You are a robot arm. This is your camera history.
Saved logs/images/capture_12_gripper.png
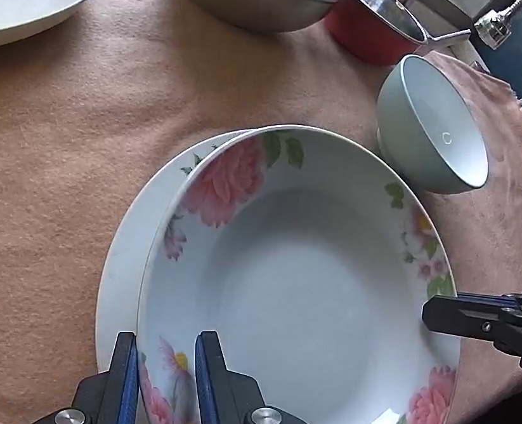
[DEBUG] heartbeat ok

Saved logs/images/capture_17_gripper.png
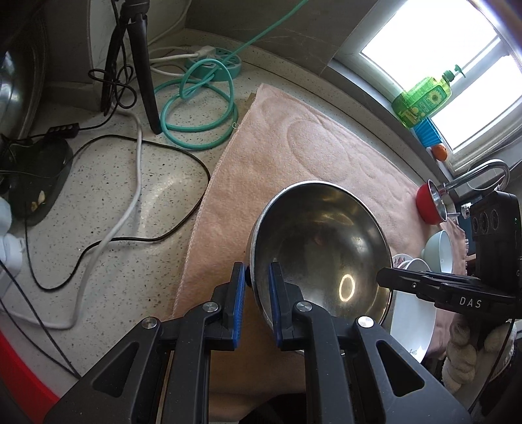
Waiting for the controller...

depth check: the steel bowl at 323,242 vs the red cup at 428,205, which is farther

red cup

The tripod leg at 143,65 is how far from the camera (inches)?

5.8

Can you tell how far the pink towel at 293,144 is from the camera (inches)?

10.5

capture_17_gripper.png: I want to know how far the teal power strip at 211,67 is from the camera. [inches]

11.0

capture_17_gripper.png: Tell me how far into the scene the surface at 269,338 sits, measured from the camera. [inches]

6.8

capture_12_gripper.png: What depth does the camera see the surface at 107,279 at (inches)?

5.1

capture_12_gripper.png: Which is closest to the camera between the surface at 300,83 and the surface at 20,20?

surface at 20,20

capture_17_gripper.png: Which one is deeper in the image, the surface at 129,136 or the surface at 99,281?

surface at 129,136

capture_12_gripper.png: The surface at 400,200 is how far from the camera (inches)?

8.0

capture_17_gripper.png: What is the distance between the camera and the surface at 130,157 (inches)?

8.3

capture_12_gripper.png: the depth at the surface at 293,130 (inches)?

6.8

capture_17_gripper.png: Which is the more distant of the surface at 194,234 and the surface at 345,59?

surface at 345,59

